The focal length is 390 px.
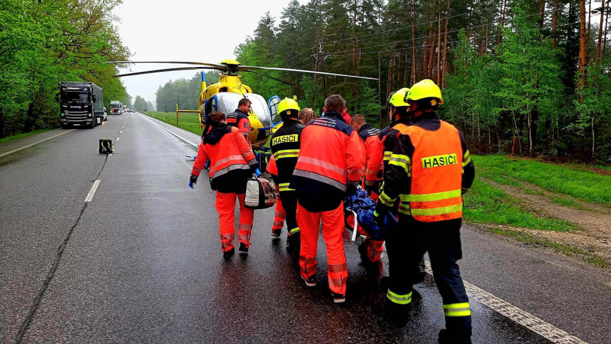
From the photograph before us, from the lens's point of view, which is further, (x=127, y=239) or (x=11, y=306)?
(x=127, y=239)

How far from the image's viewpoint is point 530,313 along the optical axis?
11.6 ft

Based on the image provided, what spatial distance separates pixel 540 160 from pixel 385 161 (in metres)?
21.8

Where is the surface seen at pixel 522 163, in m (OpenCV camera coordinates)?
(11.08, -0.44, 19.67)

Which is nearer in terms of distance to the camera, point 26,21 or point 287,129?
point 287,129

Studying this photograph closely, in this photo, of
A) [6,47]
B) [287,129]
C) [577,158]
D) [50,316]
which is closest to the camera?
[50,316]

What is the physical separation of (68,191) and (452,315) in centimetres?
845

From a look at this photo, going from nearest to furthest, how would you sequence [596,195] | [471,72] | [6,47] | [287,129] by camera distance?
[287,129], [596,195], [6,47], [471,72]

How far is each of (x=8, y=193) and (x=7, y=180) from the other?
65.9 inches

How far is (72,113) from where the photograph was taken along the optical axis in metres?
29.6

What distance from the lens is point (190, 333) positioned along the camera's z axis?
3.19 m

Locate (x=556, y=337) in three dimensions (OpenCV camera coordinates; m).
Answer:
(2.03, 1.34, 3.13)

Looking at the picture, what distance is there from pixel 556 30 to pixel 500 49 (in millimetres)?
7010

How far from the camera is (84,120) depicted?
2995 centimetres

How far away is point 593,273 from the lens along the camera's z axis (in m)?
4.60

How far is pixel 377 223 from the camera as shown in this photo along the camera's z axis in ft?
11.6

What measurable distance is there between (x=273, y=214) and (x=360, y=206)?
9.26 ft

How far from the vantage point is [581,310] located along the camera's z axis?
362cm

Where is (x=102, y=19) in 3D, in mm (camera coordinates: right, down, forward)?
(-19919, -14958, 37750)

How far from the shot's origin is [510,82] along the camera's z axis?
21.2 metres

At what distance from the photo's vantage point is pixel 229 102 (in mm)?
10828

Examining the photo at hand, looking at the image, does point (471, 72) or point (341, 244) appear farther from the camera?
point (471, 72)

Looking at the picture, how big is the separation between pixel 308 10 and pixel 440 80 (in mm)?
22227
